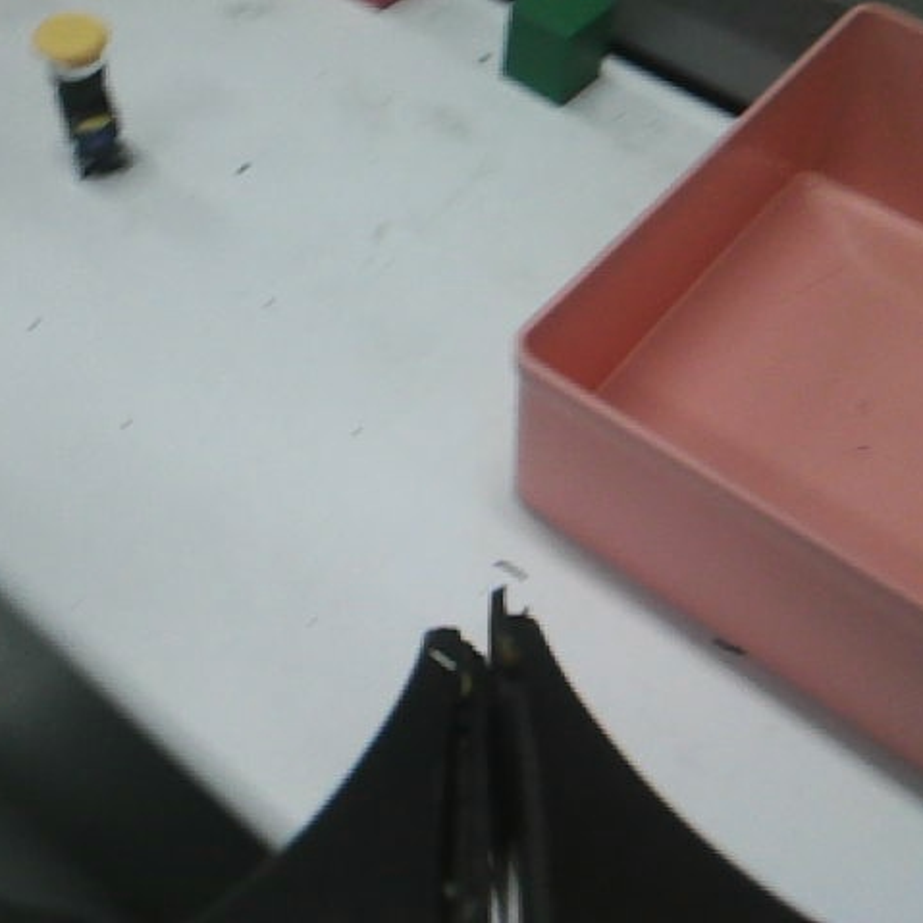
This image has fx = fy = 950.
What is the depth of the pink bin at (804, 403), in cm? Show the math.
Real size ≈ 29.9 cm
Edge pixels: (803, 56), (803, 688)
Size in pixels = 688 − 56 = 632 px
Depth = focal length × real size / size in pixels = 950 × 29.9 / 632 = 44.9 cm
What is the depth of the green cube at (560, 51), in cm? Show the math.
Real size ≈ 6.3 cm
Edge pixels: (505, 51), (606, 51)
Size in pixels = 606 − 505 = 101 px
Depth = focal length × real size / size in pixels = 950 × 6.3 / 101 = 59.3 cm
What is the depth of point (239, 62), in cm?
61.4
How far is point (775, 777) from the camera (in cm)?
36.9
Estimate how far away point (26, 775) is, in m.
1.074
